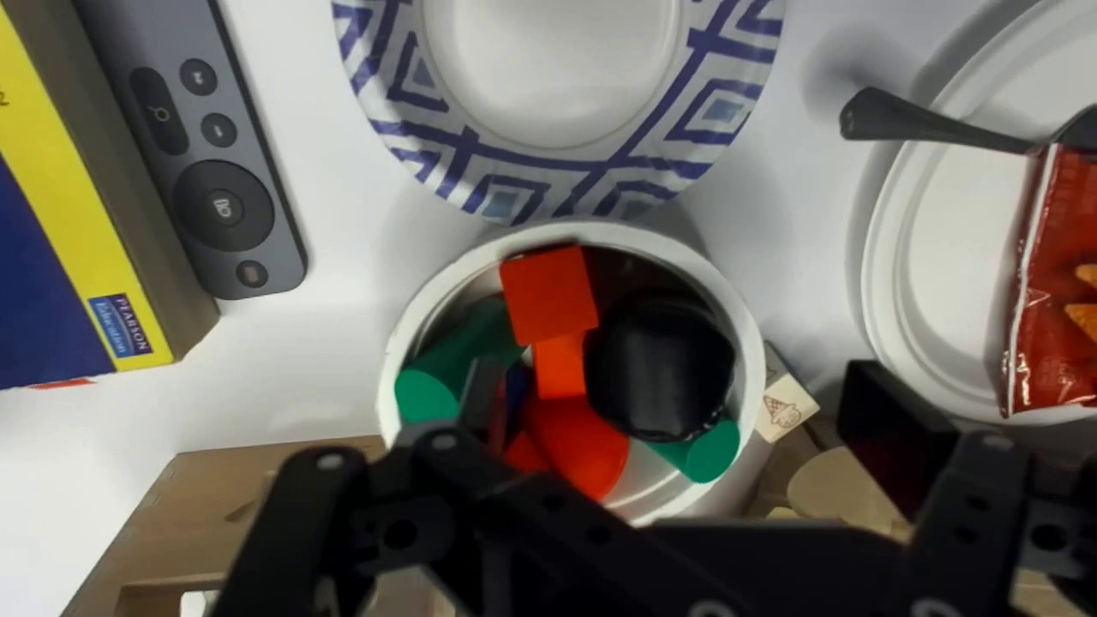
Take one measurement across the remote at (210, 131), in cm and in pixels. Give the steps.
True span ≈ 4.8 cm
Edge pixels: (145, 161), (255, 112)
Span in the image = √((255 - 145)² + (161 - 112)²) = 120 px
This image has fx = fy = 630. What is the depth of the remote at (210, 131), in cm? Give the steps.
Depth = focal length · true span / span in the image = 630 · 4.8 / 120 = 25.2 cm
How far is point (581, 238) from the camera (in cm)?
22.4
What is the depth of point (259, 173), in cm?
25.1
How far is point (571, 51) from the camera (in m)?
0.243
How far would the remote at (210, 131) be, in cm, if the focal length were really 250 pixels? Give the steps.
Depth = focal length · true span / span in the image = 250 · 4.8 / 120 = 10.0 cm
